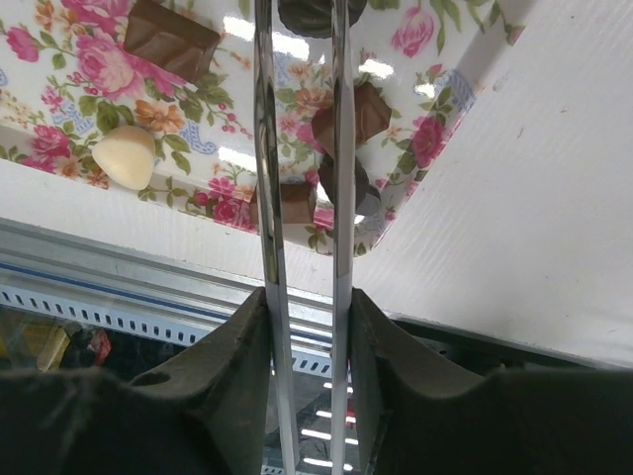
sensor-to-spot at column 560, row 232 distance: 259 mm.
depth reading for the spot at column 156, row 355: 423 mm.
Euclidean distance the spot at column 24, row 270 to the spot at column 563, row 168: 389 mm.
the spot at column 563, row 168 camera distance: 226 mm.
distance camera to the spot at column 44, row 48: 199 mm.
